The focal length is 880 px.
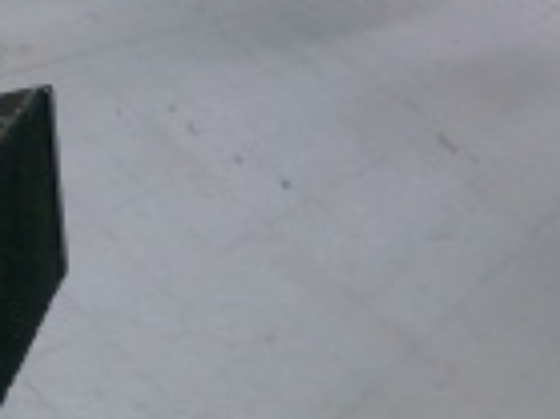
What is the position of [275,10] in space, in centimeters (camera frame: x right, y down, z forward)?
(-0.1, -7.5, 32.1)

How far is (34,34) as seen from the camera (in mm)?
252

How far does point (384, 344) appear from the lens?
210mm

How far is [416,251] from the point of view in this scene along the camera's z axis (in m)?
0.241

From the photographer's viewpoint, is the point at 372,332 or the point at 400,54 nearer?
the point at 372,332

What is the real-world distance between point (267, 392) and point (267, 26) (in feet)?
0.529

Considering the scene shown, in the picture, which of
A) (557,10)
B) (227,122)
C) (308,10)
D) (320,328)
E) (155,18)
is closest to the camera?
(320,328)

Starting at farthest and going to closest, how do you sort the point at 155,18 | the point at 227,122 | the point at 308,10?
the point at 308,10, the point at 155,18, the point at 227,122

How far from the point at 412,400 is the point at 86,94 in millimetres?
119

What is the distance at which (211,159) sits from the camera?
0.239 metres

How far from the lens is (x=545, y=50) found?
38.9cm

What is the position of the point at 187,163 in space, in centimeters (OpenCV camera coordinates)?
(-2.5, -1.3, 23.3)

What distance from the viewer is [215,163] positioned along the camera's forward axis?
0.238 m

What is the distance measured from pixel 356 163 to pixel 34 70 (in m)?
0.097

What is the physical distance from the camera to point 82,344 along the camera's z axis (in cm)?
17.8

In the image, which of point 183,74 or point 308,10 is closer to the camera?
point 183,74

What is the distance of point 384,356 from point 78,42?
0.130 metres

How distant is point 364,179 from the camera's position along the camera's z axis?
0.847ft

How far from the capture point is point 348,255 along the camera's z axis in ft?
0.752

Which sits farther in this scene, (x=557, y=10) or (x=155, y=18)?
(x=557, y=10)

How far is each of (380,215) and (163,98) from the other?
7.1 cm

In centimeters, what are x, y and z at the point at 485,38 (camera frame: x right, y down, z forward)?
(9.0, -7.5, 37.5)

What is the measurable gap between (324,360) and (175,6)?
14.8 centimetres
